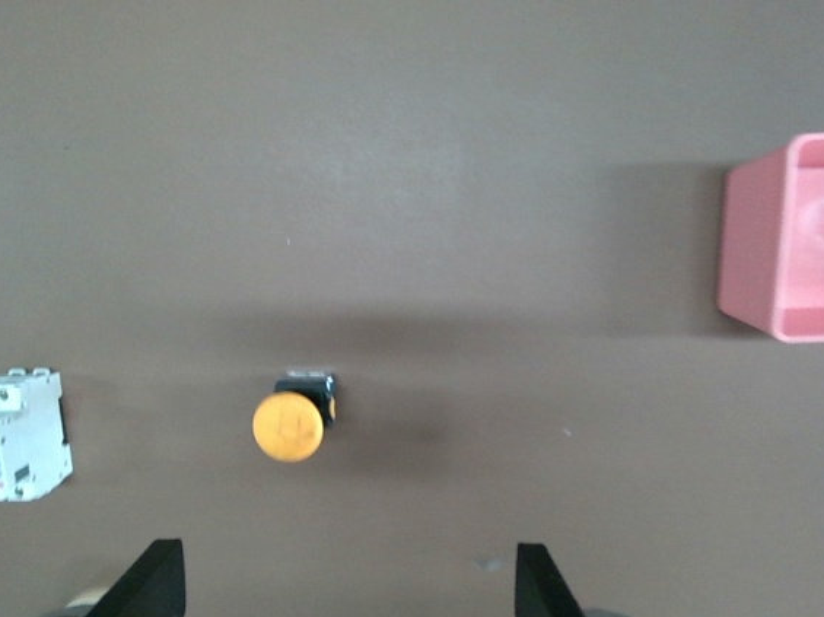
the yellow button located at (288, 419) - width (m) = 0.040
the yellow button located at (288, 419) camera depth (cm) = 31.5
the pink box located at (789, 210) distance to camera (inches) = 11.6
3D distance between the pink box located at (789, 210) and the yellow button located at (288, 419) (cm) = 29.1
